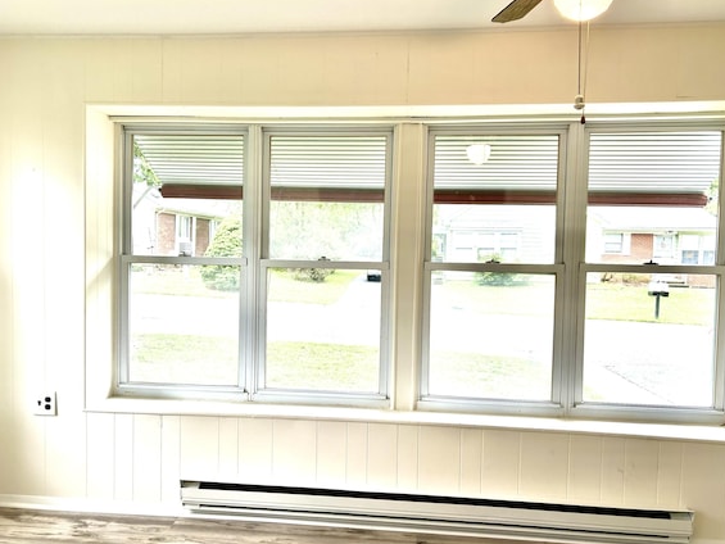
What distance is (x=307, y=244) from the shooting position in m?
2.54

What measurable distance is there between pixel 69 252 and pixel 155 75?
3.54 feet

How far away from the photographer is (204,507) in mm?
2290

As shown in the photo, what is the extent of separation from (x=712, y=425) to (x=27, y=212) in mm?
3936

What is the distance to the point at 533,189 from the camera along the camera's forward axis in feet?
8.11

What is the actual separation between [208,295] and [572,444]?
7.18 ft

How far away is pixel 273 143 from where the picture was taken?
255cm

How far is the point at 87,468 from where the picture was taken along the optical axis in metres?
2.33

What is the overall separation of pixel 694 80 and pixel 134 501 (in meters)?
3.65

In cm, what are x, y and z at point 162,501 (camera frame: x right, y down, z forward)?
(-112, 128, 233)

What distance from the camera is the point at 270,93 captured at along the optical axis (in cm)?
228

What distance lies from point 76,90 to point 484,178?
2.32 metres

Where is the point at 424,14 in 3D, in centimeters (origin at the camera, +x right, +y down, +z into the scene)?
(29, -124, 210)

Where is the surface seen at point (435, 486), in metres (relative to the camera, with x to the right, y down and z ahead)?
(0.39, 1.15, 2.28)

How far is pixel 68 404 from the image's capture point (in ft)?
7.65

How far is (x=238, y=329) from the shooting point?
2564 millimetres

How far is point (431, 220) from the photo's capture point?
8.16 feet

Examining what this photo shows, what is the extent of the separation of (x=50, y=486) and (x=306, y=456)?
146 centimetres
